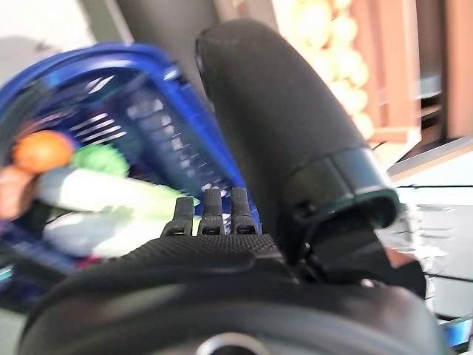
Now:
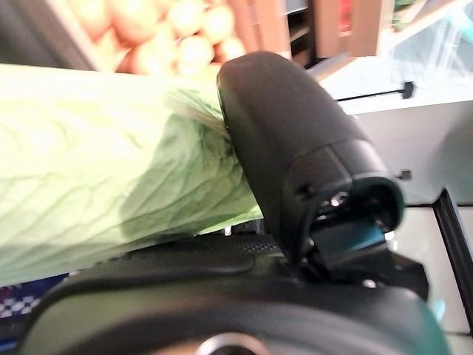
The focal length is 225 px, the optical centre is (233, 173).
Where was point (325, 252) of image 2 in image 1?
on the gripper
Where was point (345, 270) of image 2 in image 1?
on the gripper
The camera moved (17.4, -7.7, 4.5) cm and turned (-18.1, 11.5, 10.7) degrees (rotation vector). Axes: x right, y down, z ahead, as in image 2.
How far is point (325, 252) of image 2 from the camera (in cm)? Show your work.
Match in image 1: it moves with the camera, so can't triangulate
Estimated depth ≈ 5.5 cm
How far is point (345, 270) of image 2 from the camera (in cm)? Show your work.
Match in image 1: it moves with the camera, so can't triangulate
Estimated depth ≈ 5.5 cm
